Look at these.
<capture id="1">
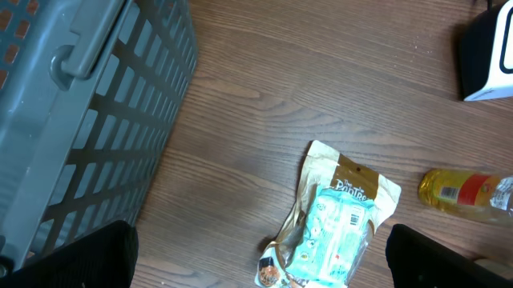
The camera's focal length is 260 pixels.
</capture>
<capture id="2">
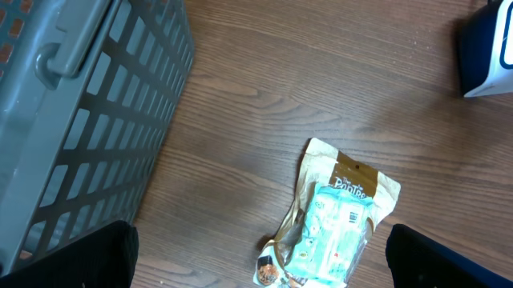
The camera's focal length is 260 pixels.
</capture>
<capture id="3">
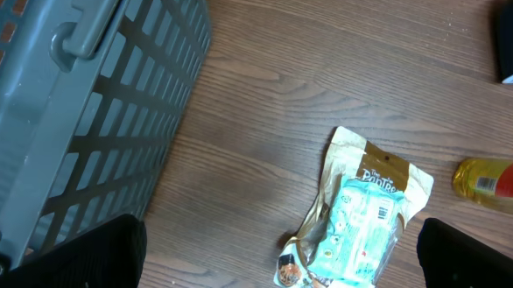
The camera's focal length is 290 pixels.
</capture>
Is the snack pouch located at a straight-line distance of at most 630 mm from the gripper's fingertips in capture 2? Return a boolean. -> true
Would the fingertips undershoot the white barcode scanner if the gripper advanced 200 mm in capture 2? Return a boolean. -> true
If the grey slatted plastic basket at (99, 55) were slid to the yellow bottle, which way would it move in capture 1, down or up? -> down
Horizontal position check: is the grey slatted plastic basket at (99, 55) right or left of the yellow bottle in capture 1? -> left
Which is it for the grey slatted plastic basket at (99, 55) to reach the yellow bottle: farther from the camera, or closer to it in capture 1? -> farther
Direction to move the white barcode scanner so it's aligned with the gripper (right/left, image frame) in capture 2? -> left
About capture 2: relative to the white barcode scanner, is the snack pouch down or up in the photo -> down
